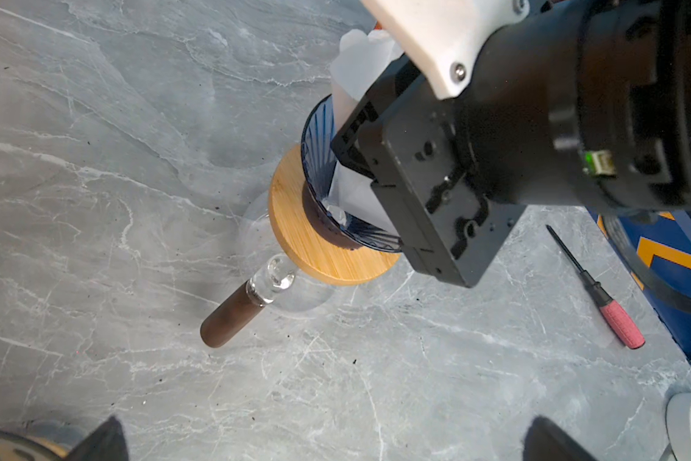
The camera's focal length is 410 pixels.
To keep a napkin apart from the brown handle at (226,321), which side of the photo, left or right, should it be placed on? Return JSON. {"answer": "right"}
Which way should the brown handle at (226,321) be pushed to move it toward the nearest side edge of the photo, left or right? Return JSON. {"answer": "left"}
